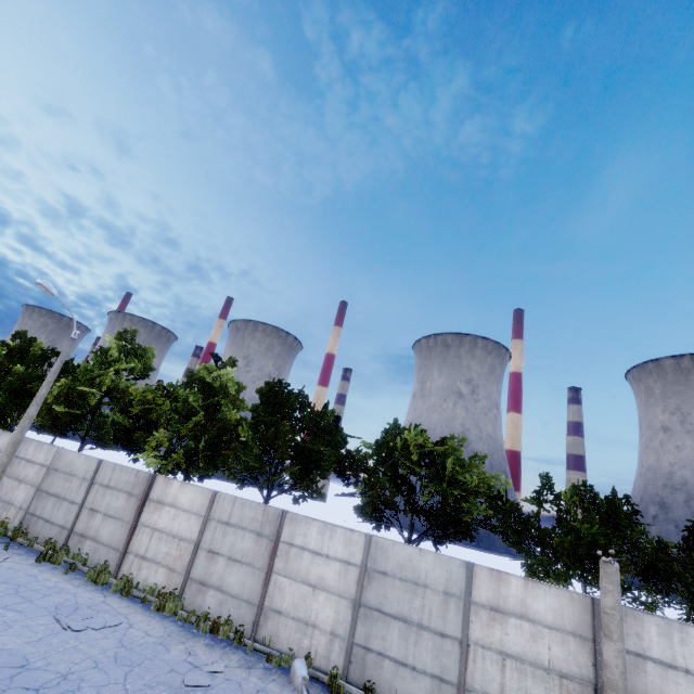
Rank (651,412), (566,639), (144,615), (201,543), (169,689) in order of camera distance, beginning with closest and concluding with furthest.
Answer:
(169,689) → (566,639) → (144,615) → (201,543) → (651,412)

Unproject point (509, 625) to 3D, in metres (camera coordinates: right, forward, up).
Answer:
(4.26, 9.12, -7.31)

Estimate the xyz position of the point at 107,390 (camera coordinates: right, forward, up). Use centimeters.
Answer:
(-1533, 2225, -282)

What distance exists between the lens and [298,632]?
10398 millimetres

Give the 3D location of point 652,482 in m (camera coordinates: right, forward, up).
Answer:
(59.54, 67.69, -26.33)

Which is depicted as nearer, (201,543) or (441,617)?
(441,617)

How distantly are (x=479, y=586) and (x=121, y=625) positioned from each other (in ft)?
33.3

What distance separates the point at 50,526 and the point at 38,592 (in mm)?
5003

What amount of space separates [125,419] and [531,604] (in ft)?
71.4

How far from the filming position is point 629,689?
8.04 meters

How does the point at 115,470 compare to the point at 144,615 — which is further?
the point at 115,470

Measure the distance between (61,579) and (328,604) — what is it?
9.21 metres

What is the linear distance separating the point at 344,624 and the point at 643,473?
87544mm

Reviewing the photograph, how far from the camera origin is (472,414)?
75.8 metres

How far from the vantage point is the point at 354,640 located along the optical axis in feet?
32.6

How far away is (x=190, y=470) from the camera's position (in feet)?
55.5

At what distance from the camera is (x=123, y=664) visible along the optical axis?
8195 millimetres

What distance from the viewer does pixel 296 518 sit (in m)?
11.8

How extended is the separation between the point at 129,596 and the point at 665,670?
1504 centimetres

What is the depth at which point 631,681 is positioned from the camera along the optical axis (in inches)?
318

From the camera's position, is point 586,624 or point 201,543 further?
point 201,543

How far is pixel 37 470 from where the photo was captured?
16.1m

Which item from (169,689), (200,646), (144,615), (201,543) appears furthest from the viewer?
(201,543)
